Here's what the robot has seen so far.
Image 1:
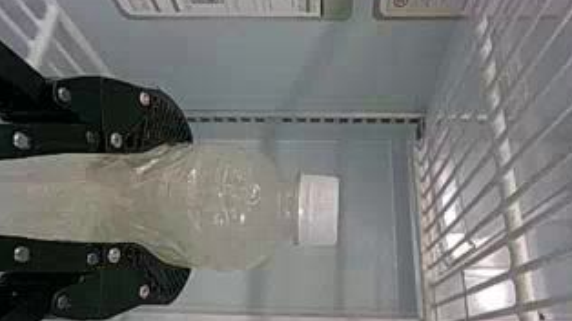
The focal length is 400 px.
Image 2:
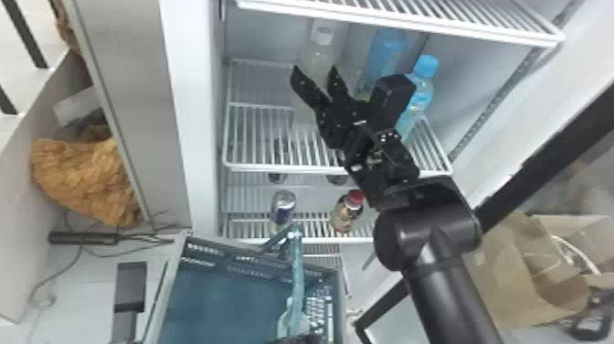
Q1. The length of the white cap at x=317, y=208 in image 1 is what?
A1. 2.9 cm

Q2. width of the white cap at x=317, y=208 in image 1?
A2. 1.8 cm

